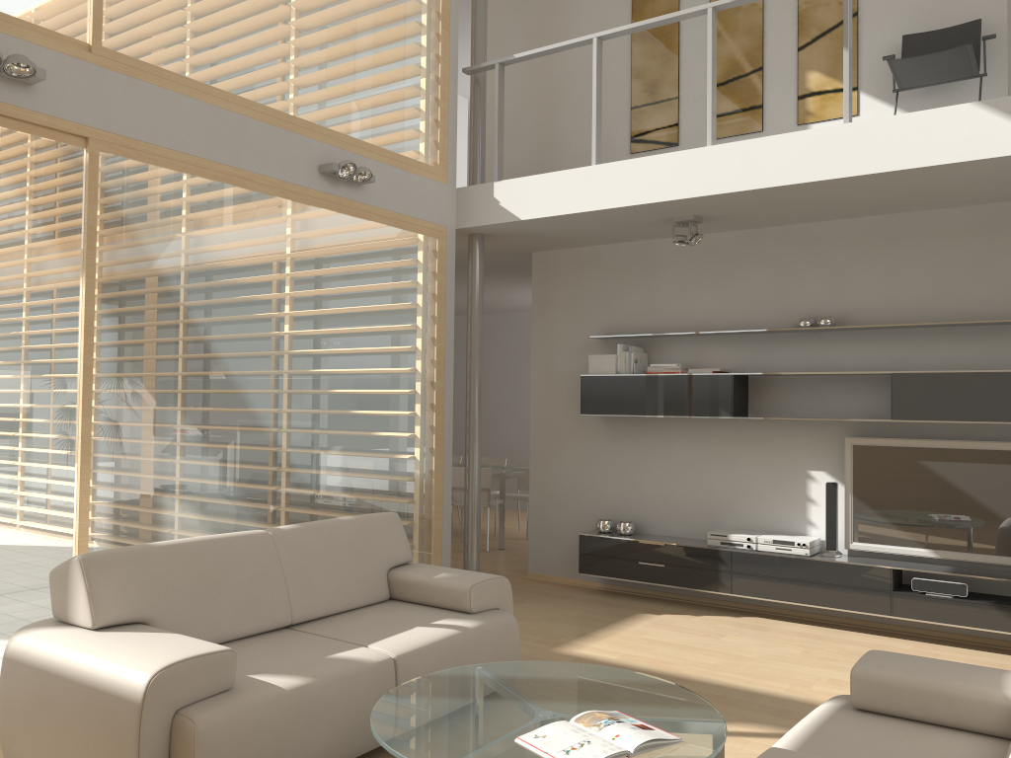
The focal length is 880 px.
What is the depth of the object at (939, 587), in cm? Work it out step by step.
Endpoints: (910, 585), (967, 591)
Real size ≈ 34.5 cm
Apparent size = √((967 − 910)² + (591 − 585)²) = 57 px
Depth = focal length × real size / apparent size = 880 × 34.5 / 57 = 532.6 cm
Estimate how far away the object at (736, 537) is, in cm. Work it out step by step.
Endpoints: (707, 537), (758, 539)
Real size ≈ 35.5 cm
Apparent size = √((758 − 707)² + (539 − 537)²) = 51 px
Depth = focal length × real size / apparent size = 880 × 35.5 / 51 = 612.5 cm
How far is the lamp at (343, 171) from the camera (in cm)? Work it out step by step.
Endpoints: (319, 165), (374, 176)
Real size ≈ 34.5 cm
Apparent size = √((374 − 319)² + (176 − 165)²) = 56 px
Depth = focal length × real size / apparent size = 880 × 34.5 / 56 = 542.1 cm
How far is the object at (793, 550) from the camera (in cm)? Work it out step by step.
Endpoints: (757, 549), (820, 550)
Real size ≈ 42.6 cm
Apparent size = √((820 − 757)² + (550 − 549)²) = 63 px
Depth = focal length × real size / apparent size = 880 × 42.6 / 63 = 595.0 cm
